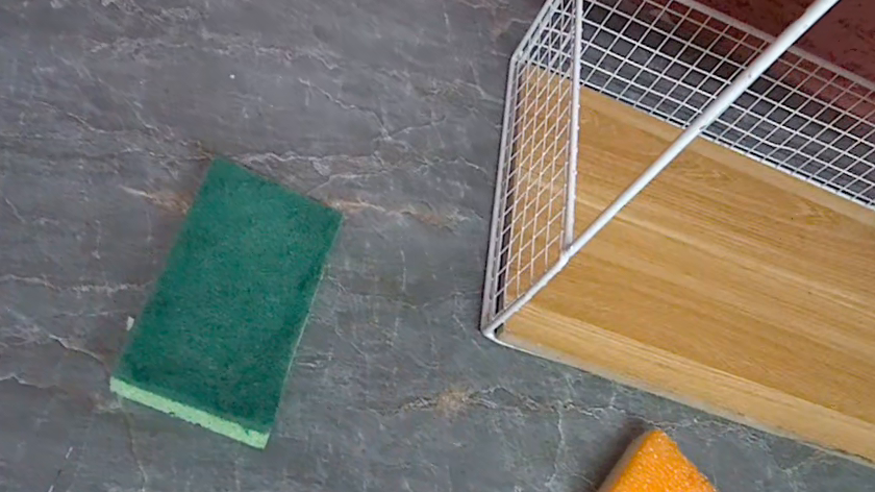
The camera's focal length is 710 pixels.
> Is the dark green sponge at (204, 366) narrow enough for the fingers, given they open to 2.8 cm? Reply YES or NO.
NO
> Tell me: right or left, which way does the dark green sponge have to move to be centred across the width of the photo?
Right
